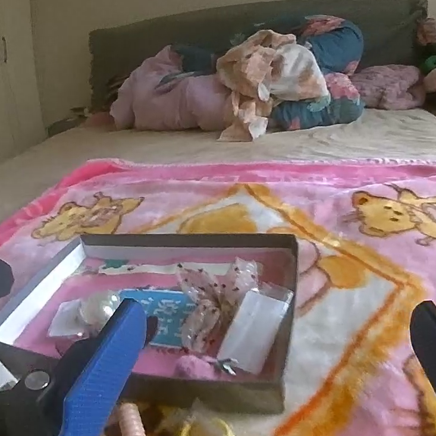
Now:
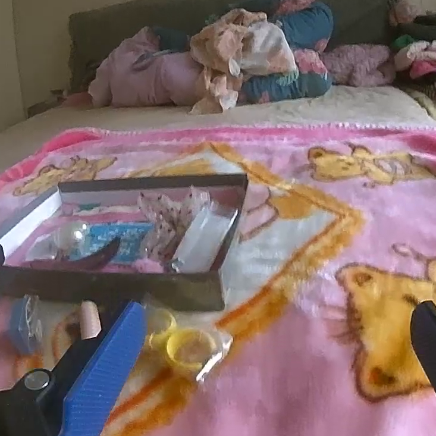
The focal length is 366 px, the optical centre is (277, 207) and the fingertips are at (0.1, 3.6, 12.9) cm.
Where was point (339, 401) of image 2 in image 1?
out of view
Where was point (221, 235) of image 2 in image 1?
[276, 322]
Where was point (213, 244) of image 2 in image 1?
[267, 332]
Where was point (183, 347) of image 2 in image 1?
out of view
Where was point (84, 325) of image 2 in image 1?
[125, 428]
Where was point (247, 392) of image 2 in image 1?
out of view
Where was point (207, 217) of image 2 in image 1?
[259, 300]
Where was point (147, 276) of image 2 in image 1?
[197, 383]
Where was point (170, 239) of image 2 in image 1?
[215, 322]
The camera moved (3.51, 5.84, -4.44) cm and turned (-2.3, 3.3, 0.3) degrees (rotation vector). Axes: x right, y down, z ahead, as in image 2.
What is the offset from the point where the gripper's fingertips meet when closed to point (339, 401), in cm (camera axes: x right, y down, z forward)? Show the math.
Same point in image 1: out of view, so can't triangulate
Estimated depth ≈ 20.1 cm
Right of the camera ≈ 3.8 cm
Down from the camera ≈ 12.0 cm
Offset = (right, down, depth) - fingertips = (3.8, 12.0, 20.1) - (0.1, 3.6, 12.9) = (3.7, 8.4, 7.2) cm
Is that point where the fingertips would close? no
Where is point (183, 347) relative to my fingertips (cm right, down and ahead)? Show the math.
Same point in image 1: out of view, so can't triangulate
Estimated depth ≈ 23.6 cm
Right of the camera ≈ -6.6 cm
Down from the camera ≈ 9.8 cm
Offset = (right, down, depth) - fingertips = (-6.6, 9.8, 23.6) - (0.1, 3.6, 12.9) = (-6.7, 6.2, 10.7) cm
Is that point where the fingertips would close? no
